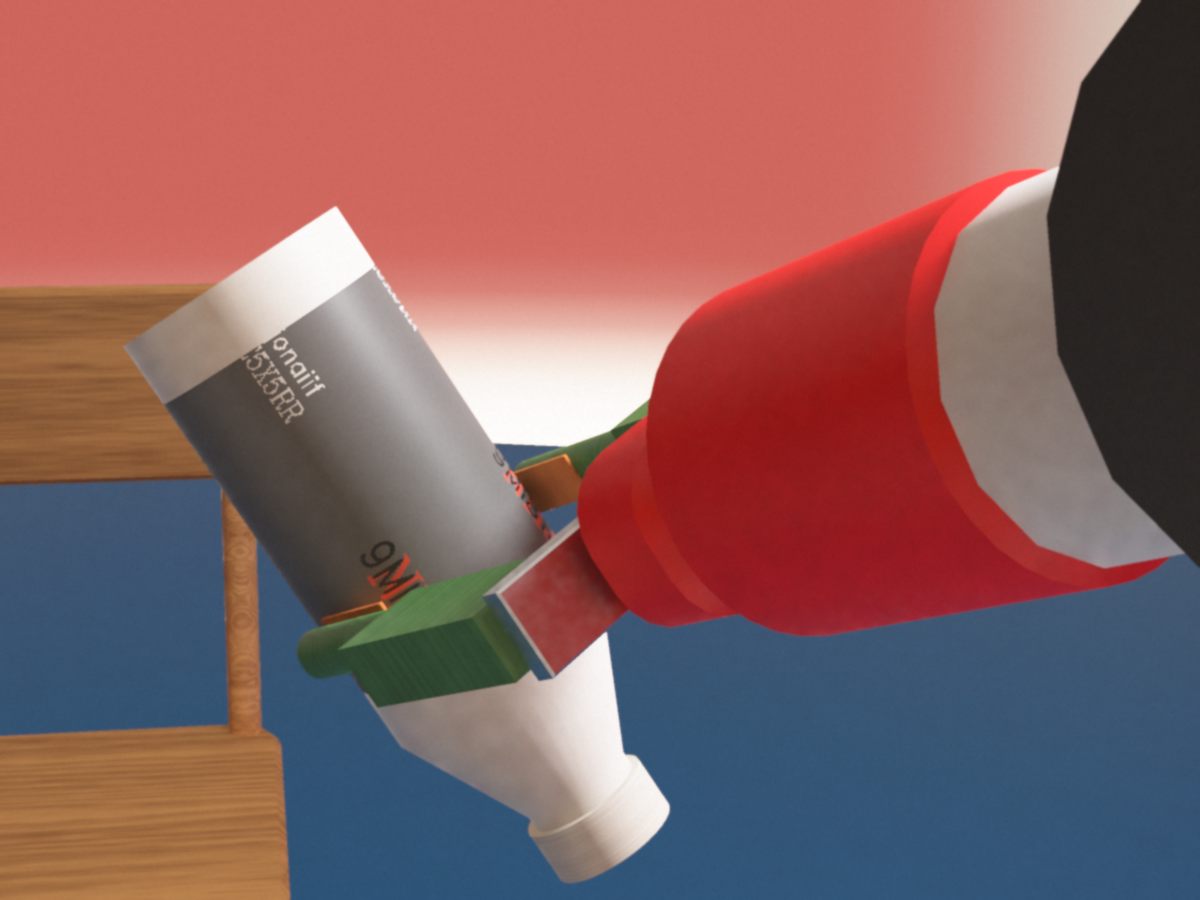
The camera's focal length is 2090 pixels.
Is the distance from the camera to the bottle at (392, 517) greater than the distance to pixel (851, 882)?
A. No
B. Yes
A
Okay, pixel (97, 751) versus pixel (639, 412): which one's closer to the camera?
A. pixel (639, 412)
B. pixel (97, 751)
A
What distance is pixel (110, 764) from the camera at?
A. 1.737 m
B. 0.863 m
A
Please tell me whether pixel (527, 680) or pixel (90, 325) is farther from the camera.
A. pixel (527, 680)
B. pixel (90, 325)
B
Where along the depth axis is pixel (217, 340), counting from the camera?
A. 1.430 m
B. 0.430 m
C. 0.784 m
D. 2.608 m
B
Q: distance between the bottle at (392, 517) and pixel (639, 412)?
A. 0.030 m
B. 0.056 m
B
